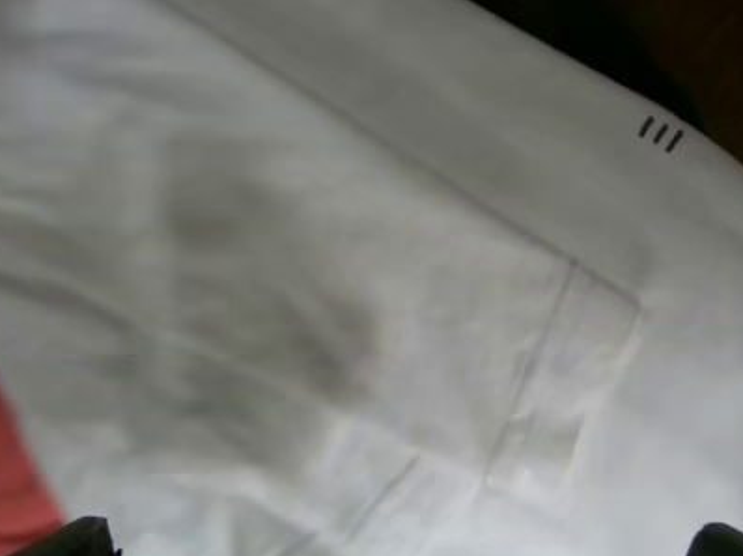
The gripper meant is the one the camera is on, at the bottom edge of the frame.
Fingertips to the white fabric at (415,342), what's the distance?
Approximately 0.104 m.

